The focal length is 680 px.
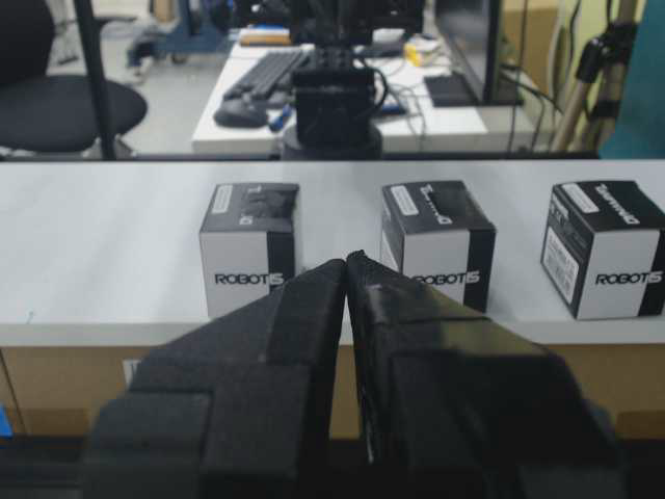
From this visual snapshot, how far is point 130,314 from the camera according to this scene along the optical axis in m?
0.371

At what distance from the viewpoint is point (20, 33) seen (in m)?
1.718

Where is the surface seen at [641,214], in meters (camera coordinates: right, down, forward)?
(0.160, -0.023, 0.345)

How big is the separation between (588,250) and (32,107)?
61.83 inches

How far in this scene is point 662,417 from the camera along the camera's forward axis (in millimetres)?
407

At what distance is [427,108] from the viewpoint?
3.863ft

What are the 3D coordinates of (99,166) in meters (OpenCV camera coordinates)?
(-0.186, -0.075, 0.549)

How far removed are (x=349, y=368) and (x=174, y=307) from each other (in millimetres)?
107

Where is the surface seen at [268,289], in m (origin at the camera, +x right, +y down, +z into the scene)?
(-0.031, 0.016, 0.348)

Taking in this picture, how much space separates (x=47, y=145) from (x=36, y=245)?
1104mm

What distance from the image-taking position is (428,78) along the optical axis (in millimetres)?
1301

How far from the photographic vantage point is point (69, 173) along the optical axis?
0.538 metres

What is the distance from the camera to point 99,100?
3.891ft

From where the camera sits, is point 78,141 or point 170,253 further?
point 78,141

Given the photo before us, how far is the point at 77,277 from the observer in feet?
1.330

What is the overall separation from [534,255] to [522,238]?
0.072ft

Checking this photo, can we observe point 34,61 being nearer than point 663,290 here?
No

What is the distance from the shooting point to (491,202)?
0.487 metres

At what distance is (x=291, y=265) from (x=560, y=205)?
15.1 centimetres

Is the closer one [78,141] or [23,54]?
[78,141]

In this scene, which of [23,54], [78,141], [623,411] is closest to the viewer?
[623,411]

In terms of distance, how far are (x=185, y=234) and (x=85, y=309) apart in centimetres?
9.6

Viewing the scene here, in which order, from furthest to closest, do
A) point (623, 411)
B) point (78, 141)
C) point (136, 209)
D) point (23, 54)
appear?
1. point (23, 54)
2. point (78, 141)
3. point (136, 209)
4. point (623, 411)
